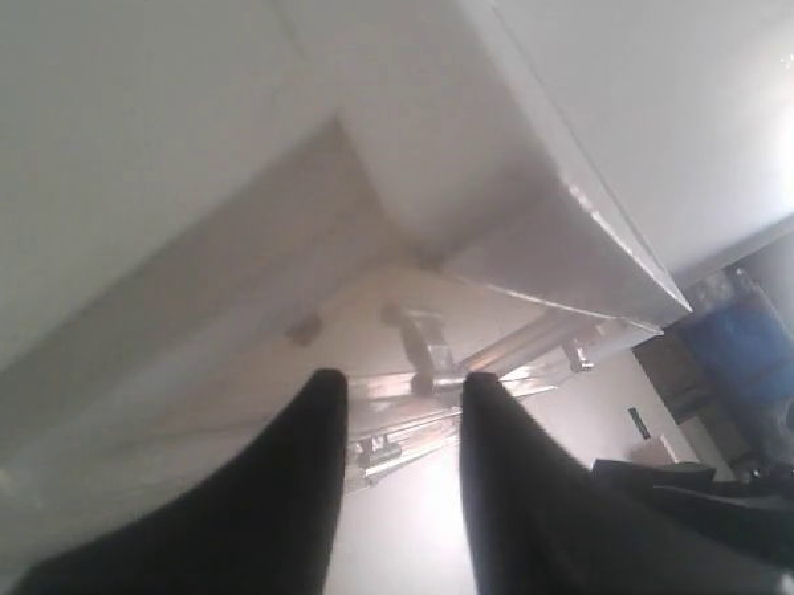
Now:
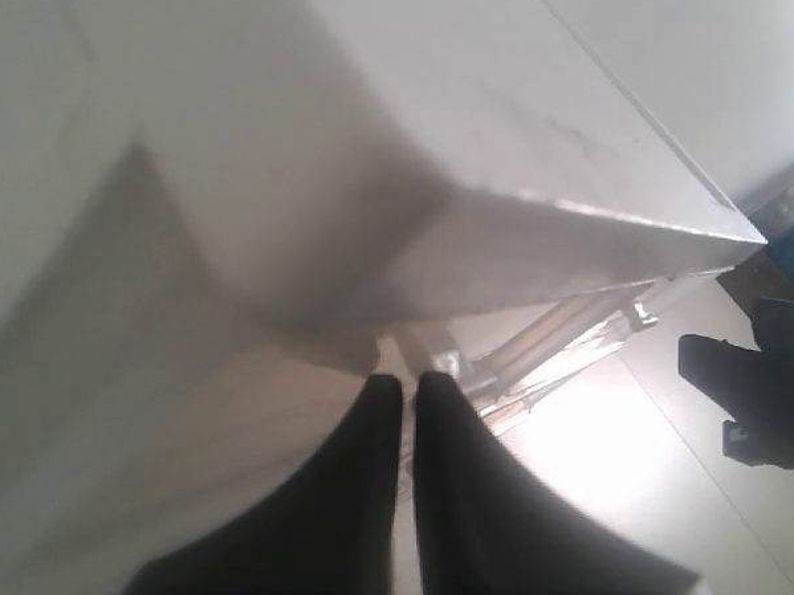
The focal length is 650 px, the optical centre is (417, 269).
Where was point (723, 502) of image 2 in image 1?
hidden
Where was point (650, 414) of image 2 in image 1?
hidden
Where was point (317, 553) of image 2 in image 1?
on the gripper
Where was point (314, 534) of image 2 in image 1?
on the gripper
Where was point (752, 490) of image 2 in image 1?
hidden
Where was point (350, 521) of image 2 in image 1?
on the gripper
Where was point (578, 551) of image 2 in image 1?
on the gripper
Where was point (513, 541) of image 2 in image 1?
on the gripper
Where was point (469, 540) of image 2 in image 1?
on the gripper
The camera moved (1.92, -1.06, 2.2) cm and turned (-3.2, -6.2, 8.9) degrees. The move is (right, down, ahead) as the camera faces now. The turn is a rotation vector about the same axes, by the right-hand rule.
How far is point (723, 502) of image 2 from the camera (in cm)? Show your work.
Match in image 1: hidden, so can't triangulate
Depth by eye ≈ 70.4 cm
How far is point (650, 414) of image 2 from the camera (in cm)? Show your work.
Match in image 1: hidden, so can't triangulate
Depth by eye ≈ 74.8 cm
